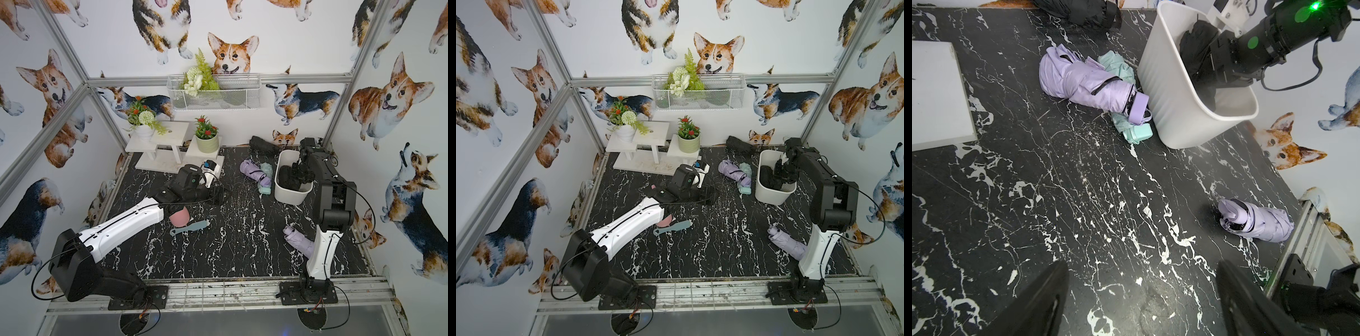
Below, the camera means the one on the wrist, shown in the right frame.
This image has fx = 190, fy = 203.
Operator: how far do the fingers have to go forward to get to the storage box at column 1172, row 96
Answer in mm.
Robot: around 277 mm
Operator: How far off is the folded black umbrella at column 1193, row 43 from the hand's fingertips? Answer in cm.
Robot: around 36.3 cm
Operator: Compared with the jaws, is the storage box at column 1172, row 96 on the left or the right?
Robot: right
